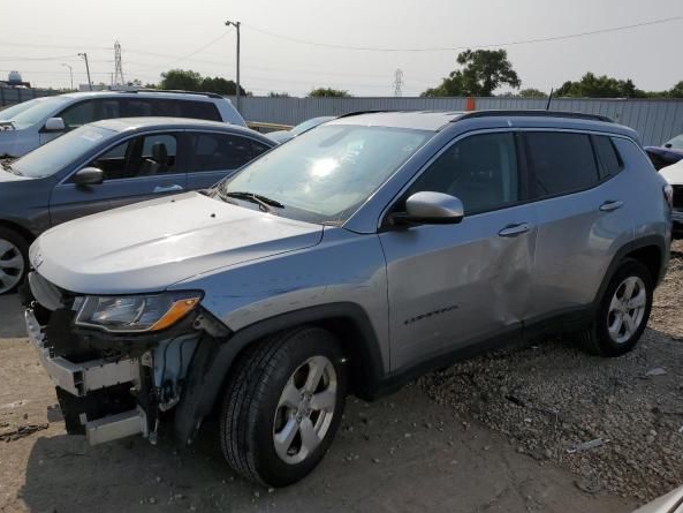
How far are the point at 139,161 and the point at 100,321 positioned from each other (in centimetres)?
385

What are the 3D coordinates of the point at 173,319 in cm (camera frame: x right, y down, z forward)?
(-66, 25, 231)

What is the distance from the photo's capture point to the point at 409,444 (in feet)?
10.6

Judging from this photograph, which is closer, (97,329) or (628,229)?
(97,329)

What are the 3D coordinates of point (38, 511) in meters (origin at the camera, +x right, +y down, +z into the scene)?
(-1.32, 1.11, 2.57)

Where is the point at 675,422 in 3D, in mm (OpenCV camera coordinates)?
(2015, 1000, 3552)

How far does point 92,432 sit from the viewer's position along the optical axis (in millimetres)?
2412

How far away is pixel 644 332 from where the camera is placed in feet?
16.2

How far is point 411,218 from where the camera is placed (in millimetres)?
2863

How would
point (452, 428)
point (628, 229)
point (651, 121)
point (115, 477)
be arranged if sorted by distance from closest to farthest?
point (115, 477), point (452, 428), point (628, 229), point (651, 121)

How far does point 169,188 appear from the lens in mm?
5821

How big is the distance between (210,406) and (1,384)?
1.97m

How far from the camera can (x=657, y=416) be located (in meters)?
3.61

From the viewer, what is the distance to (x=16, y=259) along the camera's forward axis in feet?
17.2

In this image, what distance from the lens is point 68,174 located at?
17.8 ft

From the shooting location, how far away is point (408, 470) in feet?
9.86

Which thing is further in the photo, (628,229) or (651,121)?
(651,121)

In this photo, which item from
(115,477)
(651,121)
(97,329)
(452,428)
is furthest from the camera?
(651,121)

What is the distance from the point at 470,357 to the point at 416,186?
108 cm

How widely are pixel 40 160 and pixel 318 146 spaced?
346cm

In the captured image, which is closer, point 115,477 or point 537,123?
point 115,477

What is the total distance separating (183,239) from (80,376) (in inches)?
29.1

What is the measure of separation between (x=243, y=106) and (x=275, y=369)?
45.9 metres
